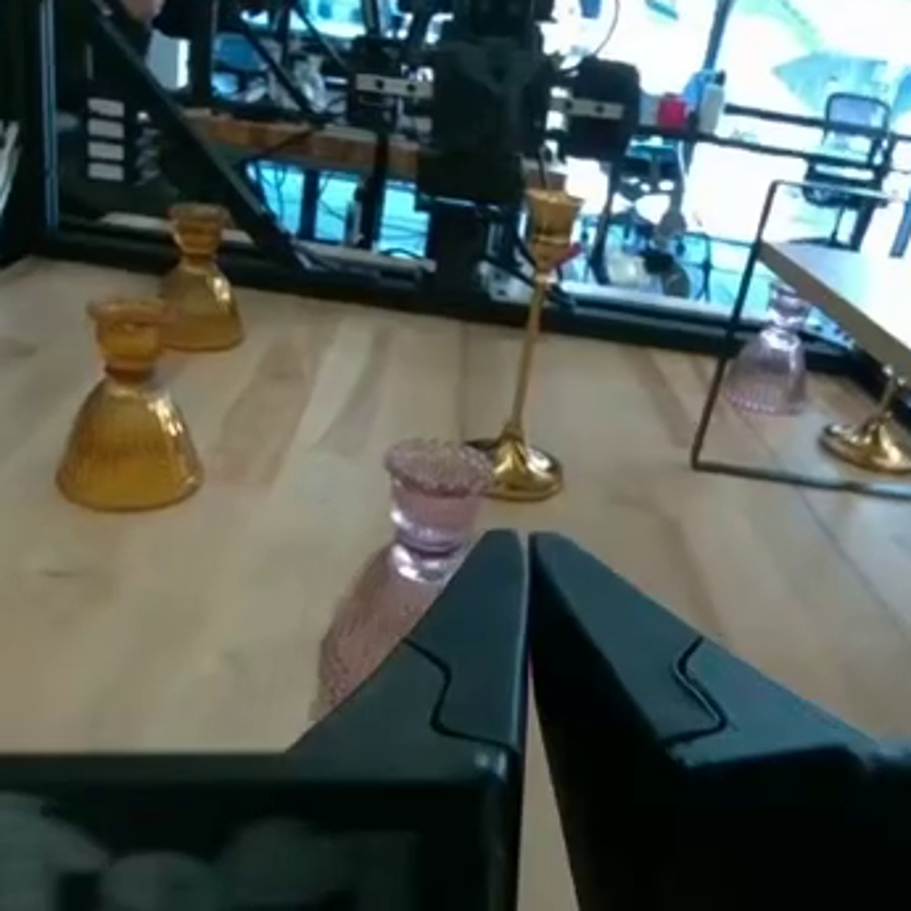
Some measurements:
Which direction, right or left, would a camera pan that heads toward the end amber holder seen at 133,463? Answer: left
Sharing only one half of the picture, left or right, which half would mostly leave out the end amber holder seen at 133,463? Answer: right
